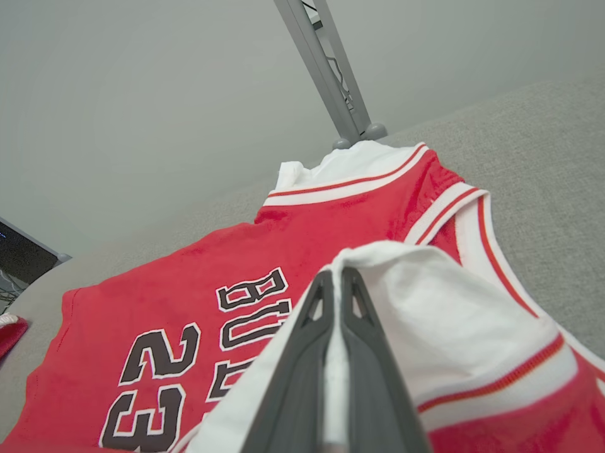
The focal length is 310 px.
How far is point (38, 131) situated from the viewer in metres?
0.74

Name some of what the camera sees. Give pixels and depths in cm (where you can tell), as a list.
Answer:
- sleeve (434, 314)
- metal post (327, 70): 56.3 cm

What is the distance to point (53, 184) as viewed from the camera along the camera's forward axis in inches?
33.08

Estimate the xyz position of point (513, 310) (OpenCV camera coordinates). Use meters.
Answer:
(0.088, 0.035, 0.119)

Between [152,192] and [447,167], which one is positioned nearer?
[447,167]

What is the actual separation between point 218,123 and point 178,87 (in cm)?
9.1

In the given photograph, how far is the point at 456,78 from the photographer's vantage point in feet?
1.74

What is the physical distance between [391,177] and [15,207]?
1108 millimetres

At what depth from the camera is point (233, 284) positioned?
0.839ft

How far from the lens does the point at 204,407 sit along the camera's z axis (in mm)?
184

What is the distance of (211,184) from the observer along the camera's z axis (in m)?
0.76

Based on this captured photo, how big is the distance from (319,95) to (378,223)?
0.44 meters

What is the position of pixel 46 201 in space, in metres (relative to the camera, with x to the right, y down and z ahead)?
(-0.685, -0.067, 0.886)

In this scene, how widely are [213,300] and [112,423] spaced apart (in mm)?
106

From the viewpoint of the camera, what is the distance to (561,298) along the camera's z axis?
13.5 centimetres

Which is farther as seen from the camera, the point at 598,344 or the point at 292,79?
the point at 292,79

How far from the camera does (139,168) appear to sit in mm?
764

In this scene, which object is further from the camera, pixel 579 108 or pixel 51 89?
pixel 51 89
